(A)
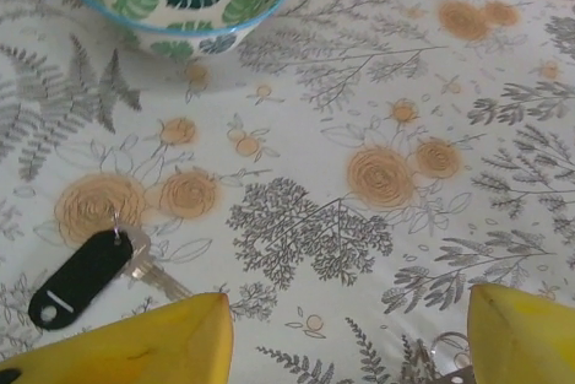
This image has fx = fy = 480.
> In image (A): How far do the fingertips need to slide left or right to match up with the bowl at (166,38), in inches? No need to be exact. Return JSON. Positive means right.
{"right_in": -4}
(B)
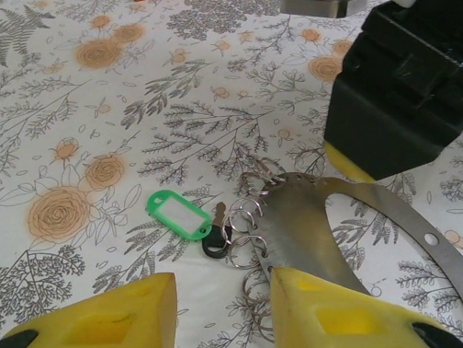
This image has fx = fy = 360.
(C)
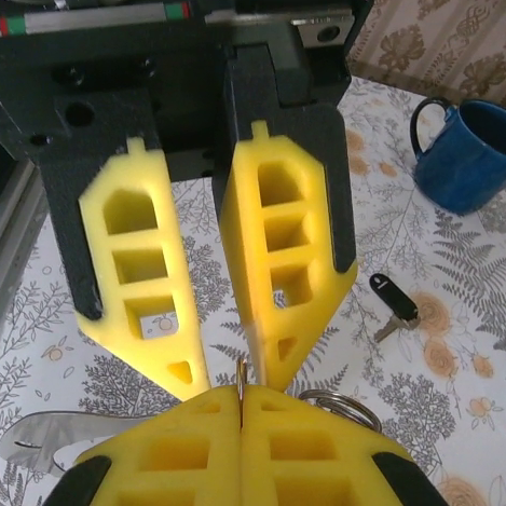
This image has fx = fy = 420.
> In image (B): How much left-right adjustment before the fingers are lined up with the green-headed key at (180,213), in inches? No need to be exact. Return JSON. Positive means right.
{"right_in": -1}
